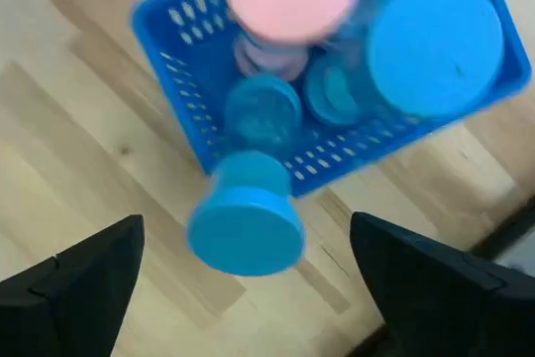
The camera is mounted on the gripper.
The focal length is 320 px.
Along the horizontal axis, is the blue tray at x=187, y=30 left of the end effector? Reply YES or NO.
YES
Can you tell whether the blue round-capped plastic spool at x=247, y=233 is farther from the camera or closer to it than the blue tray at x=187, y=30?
closer
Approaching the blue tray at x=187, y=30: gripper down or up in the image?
up
